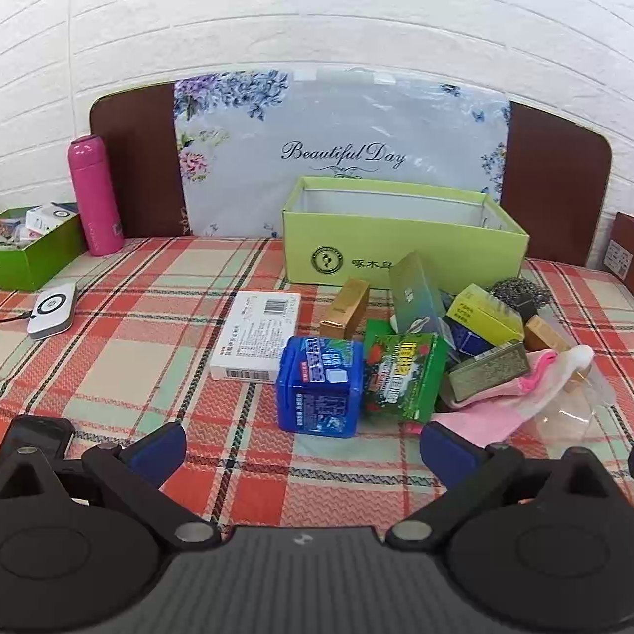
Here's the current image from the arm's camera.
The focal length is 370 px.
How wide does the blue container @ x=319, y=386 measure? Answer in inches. 2.3 in
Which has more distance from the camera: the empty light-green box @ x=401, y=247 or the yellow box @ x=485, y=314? The empty light-green box
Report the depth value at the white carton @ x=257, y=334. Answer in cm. 32.9 cm
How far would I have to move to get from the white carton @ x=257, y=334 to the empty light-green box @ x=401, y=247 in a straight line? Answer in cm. 18.2 cm
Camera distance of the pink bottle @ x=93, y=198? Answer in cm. 47.6 cm
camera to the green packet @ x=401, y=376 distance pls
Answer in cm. 24.6 cm
